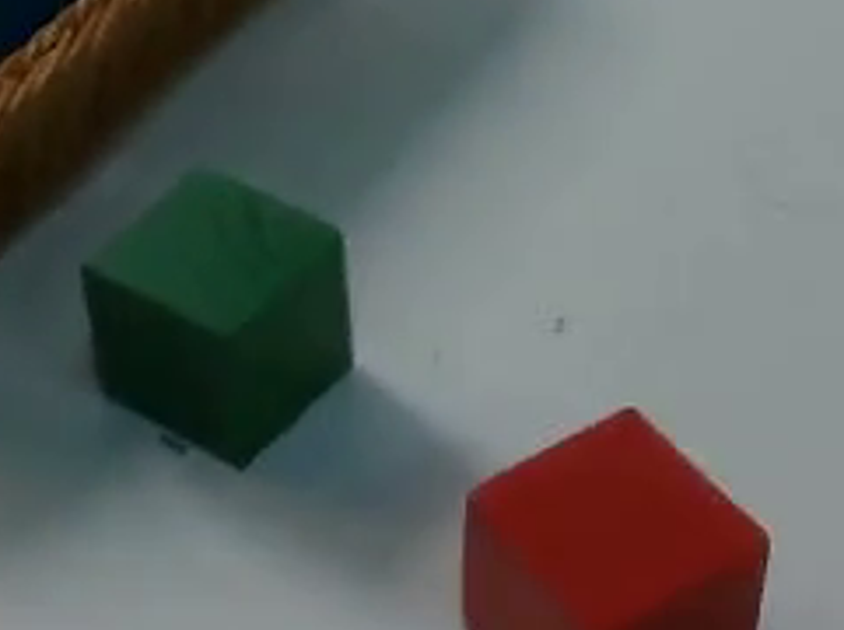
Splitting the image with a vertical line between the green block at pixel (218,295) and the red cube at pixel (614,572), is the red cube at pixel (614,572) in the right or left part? right
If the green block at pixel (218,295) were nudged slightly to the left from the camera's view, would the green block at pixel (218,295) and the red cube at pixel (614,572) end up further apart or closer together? further apart
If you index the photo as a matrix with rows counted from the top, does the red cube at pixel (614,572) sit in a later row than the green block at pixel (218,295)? yes
